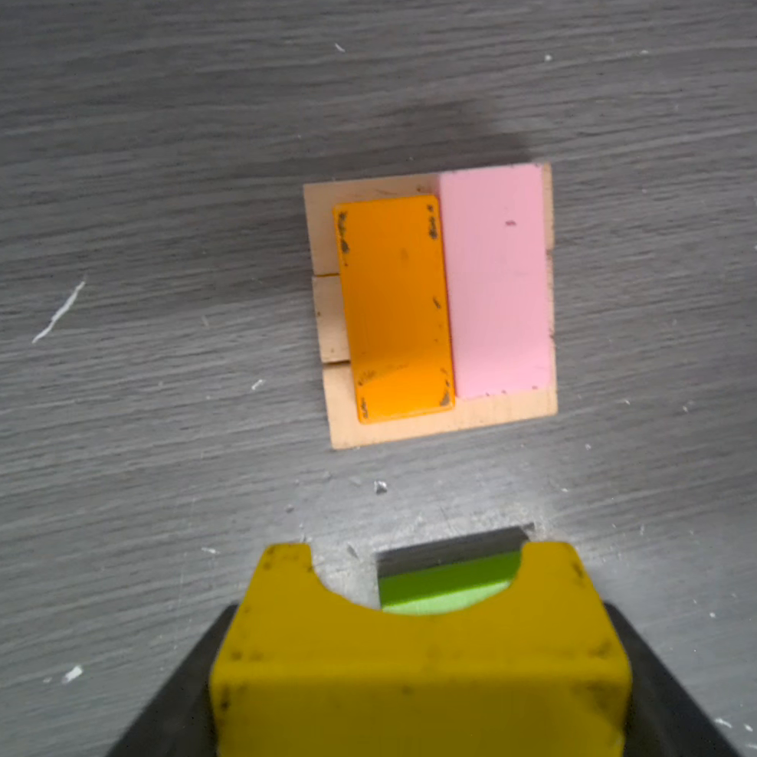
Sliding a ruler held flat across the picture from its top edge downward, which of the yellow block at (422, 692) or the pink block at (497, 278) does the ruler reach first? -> the pink block
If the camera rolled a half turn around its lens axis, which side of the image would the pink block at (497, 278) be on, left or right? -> left
